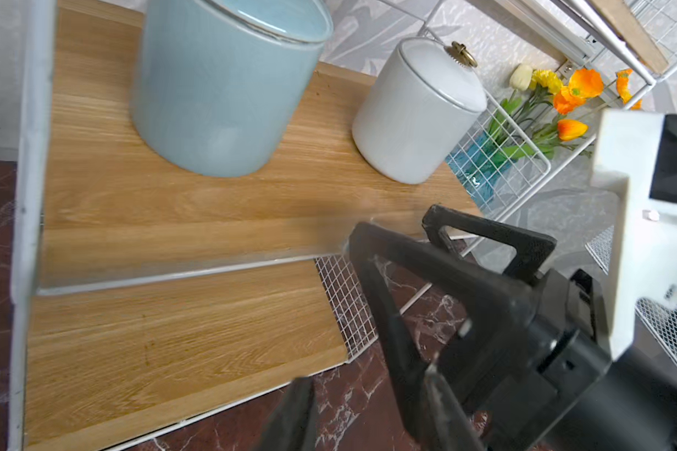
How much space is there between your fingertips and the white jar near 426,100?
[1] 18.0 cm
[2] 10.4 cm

[1]

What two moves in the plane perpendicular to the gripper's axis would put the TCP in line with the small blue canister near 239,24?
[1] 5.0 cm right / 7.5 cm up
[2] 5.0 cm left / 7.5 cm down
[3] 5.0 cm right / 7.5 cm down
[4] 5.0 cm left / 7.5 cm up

[4]

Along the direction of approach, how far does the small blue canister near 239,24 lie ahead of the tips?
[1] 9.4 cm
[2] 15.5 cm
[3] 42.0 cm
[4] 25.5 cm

[1]

